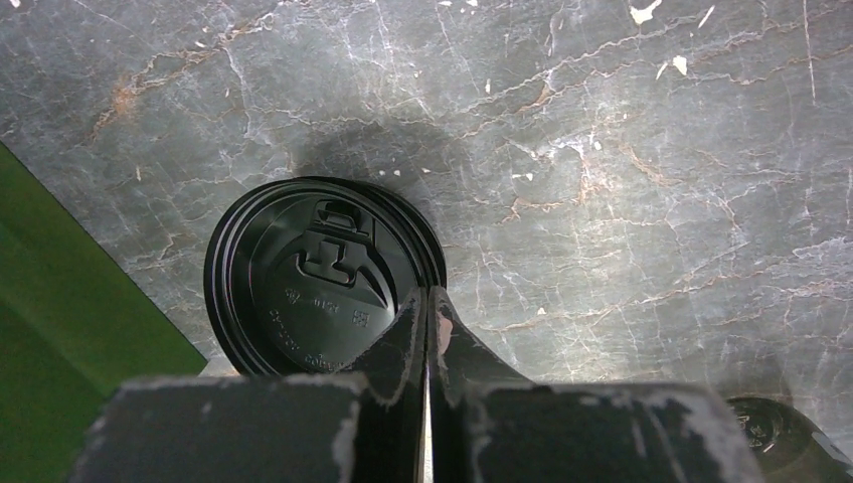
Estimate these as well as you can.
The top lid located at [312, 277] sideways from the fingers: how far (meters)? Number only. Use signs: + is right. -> -0.045
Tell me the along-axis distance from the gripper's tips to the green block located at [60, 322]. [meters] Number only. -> 0.027
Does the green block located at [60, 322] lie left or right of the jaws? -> left
